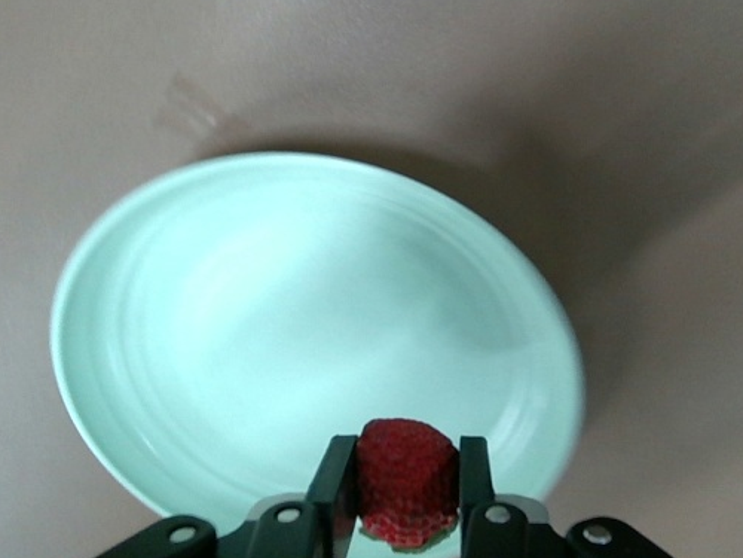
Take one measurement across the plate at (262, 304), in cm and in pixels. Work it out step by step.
Physical span: about 18.5 cm
Opposite edges: (53, 365), (560, 306)
Span in pixels = sqrt((560 - 53)^2 + (365 - 306)^2) = 510 px
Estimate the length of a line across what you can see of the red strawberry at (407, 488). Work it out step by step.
Physical span: about 3.1 cm
Opposite edges: (407, 420), (407, 549)
Span in pixels = 549 - 420 = 129 px
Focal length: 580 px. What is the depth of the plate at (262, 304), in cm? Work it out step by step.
Distance from the camera = focal length * physical span / span in pixels = 580 * 18.5 / 510 = 21.0 cm
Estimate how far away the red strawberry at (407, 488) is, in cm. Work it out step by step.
Distance from the camera = focal length * physical span / span in pixels = 580 * 3.1 / 129 = 13.9 cm
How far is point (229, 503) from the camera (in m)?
0.256
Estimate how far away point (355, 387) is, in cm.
23.6
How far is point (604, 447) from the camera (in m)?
0.253
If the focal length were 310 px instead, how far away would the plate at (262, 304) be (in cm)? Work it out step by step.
Distance from the camera = focal length * physical span / span in pixels = 310 * 18.5 / 510 = 11.2 cm
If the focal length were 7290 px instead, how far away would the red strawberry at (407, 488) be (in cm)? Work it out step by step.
Distance from the camera = focal length * physical span / span in pixels = 7290 * 3.1 / 129 = 175.2 cm
